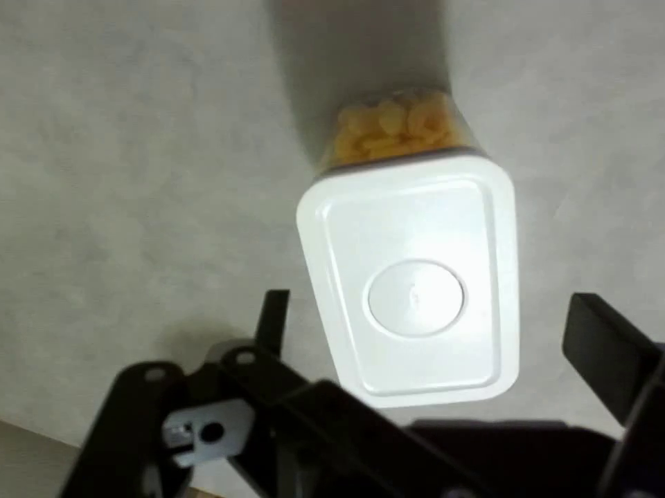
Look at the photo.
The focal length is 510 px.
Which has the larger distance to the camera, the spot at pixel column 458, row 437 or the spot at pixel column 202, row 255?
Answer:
spot at pixel column 202, row 255
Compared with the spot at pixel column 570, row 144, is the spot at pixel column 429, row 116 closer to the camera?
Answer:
Yes
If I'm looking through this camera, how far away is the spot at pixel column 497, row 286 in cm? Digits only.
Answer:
26.4
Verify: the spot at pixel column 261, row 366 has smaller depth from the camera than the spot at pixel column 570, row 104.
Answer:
Yes
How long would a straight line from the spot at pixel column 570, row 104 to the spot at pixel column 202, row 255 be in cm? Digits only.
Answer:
32.6
